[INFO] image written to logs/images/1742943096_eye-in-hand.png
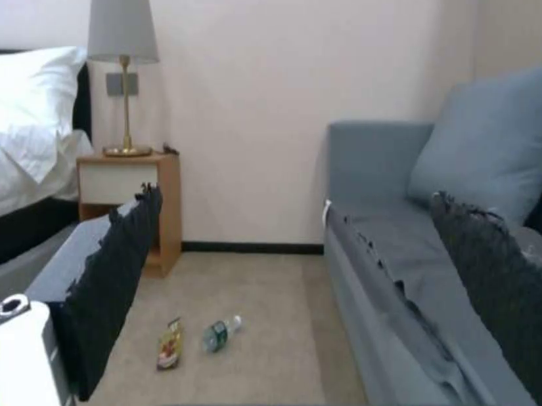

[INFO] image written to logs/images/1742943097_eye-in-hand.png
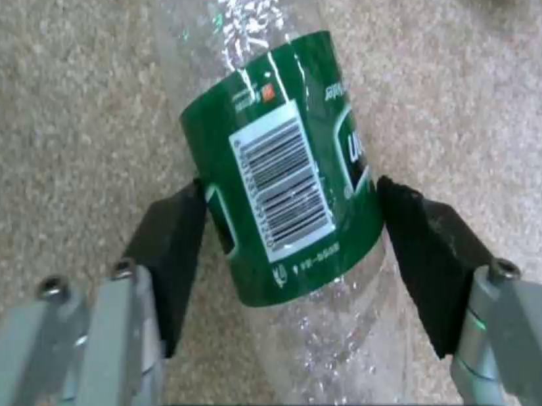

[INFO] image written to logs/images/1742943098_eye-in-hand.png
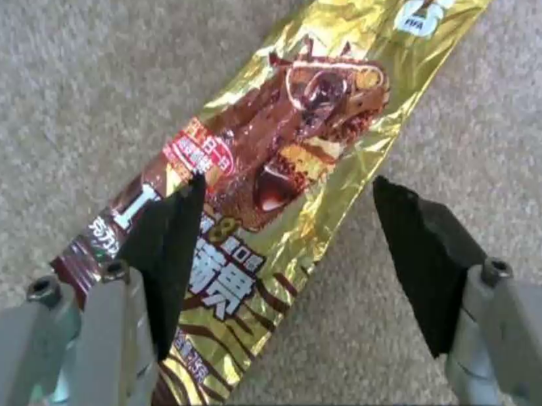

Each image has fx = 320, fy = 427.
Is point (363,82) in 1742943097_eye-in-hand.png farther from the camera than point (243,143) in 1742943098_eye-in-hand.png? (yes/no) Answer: Yes.
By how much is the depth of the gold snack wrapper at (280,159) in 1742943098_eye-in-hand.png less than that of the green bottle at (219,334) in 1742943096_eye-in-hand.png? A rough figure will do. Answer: 0.9 m.
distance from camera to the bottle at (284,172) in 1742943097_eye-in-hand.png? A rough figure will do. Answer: 0.1 m.
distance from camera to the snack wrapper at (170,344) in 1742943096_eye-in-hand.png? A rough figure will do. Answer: 1.1 m.
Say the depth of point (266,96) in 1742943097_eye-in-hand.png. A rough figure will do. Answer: 0.1 m.
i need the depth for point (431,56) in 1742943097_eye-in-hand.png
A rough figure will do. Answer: 0.2 m.
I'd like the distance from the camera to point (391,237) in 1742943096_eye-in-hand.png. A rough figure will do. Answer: 1.0 m.
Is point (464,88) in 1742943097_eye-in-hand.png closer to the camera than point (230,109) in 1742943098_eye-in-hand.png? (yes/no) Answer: No.
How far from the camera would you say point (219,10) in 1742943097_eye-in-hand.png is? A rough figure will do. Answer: 0.1 m.
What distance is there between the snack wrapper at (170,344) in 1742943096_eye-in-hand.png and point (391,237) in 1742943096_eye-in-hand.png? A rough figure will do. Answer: 0.8 m.
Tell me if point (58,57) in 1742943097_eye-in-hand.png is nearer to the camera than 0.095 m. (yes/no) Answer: No.
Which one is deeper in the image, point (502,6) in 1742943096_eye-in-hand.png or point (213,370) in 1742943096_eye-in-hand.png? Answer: Point (502,6) in 1742943096_eye-in-hand.png.
